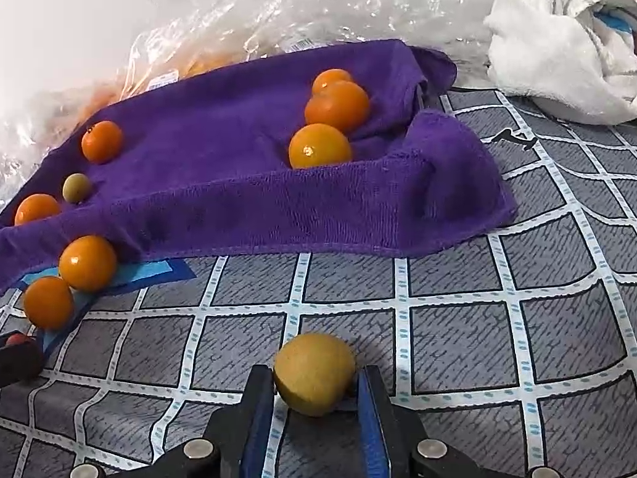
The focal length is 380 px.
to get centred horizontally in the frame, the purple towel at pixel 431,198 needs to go left.
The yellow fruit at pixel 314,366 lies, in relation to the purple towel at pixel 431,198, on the left side of it in the image.
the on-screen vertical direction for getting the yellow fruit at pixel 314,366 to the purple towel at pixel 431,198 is up
